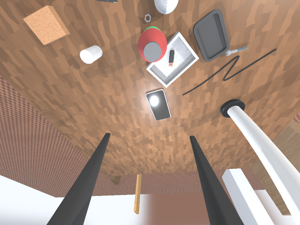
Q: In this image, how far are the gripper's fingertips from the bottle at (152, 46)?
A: 144 mm
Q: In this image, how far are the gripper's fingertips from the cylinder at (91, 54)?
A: 282 mm
